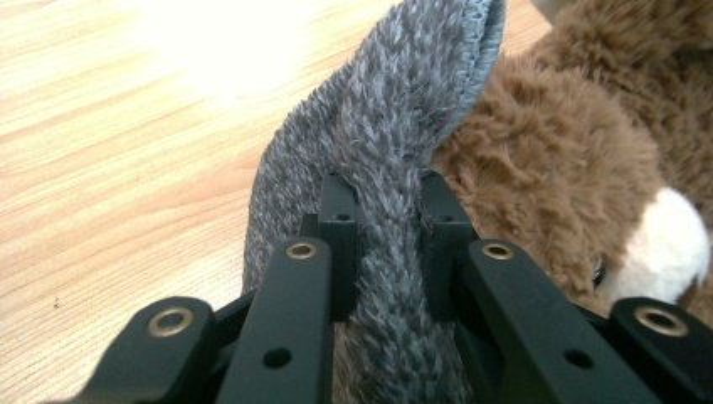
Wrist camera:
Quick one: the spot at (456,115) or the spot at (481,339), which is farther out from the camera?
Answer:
the spot at (456,115)
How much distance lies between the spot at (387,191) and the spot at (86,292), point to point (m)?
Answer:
0.190 m
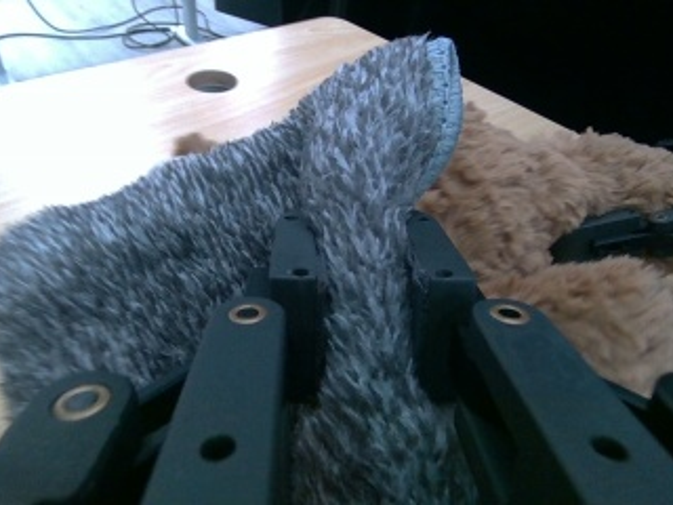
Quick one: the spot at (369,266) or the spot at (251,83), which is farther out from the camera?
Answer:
the spot at (251,83)
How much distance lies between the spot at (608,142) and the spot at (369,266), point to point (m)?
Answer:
0.206 m
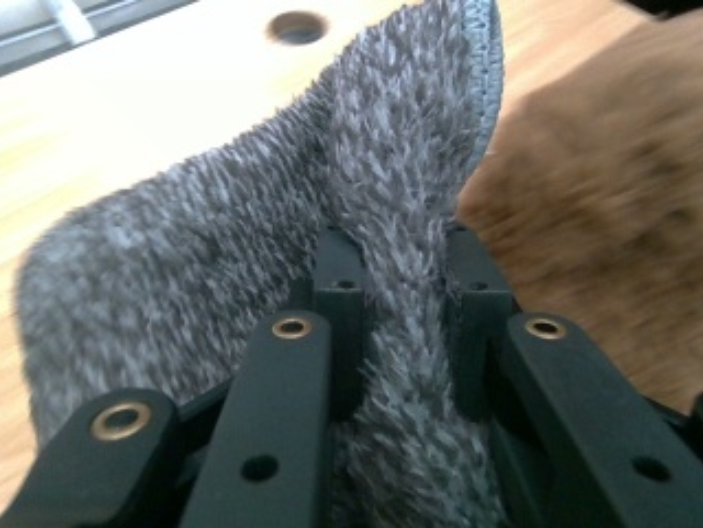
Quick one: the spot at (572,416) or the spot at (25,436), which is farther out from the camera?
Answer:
the spot at (25,436)
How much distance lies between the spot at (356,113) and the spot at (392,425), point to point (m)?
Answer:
0.061 m
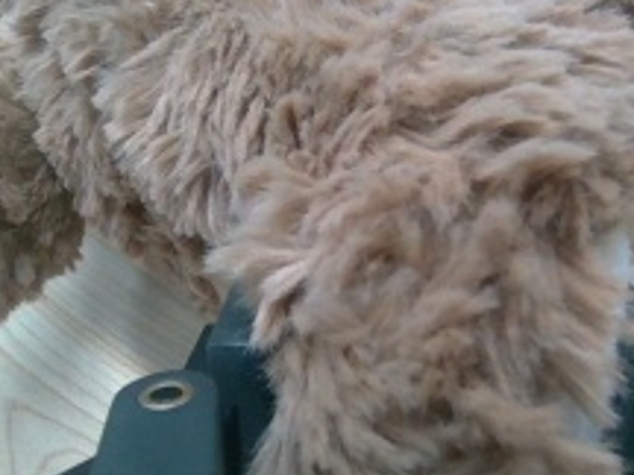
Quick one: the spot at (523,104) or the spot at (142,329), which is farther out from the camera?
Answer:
the spot at (142,329)
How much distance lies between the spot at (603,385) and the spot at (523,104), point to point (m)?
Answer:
0.030 m
